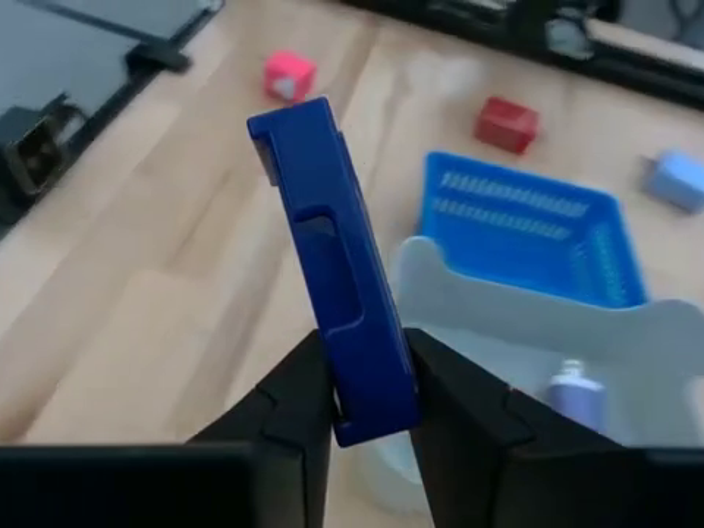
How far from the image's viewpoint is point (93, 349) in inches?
10.53

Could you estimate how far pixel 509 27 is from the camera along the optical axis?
583mm

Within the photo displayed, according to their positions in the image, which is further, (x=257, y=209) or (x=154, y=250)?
(x=257, y=209)

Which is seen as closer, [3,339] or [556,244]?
[3,339]

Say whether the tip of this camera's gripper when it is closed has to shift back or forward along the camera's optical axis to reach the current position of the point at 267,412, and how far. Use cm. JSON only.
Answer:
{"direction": "back", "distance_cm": 4.5}

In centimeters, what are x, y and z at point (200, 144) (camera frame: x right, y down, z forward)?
(-12.7, -10.0, 38.6)

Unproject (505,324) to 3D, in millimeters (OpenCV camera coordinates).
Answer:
(103, 41, 327)

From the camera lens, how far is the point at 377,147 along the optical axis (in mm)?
430

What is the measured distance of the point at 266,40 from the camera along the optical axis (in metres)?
0.497

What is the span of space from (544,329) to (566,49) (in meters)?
0.416

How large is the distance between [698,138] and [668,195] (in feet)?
0.459

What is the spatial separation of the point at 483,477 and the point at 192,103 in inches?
16.59

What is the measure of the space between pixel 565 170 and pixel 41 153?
17.50 inches

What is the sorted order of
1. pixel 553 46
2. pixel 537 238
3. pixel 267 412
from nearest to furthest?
pixel 267 412, pixel 537 238, pixel 553 46

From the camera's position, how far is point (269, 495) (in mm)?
39

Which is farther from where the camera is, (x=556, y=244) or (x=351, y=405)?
(x=556, y=244)

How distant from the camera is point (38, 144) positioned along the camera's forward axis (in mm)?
302

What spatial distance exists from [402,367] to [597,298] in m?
0.314

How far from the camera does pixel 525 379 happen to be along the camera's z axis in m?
0.320

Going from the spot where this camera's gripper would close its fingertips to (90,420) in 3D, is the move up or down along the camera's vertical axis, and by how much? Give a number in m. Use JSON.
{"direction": "down", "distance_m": 0.066}

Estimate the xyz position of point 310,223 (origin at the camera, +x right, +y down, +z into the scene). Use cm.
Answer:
(-0.8, -0.7, 8.7)

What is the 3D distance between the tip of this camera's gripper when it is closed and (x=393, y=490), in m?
0.167

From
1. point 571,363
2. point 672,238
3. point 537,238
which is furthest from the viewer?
point 672,238

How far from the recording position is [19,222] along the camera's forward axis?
1.005 ft

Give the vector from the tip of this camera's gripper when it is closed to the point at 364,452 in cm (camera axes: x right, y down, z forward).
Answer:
(0.4, 8.3, 14.6)

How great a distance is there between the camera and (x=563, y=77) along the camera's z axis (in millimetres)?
577

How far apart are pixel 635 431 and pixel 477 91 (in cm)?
36.3
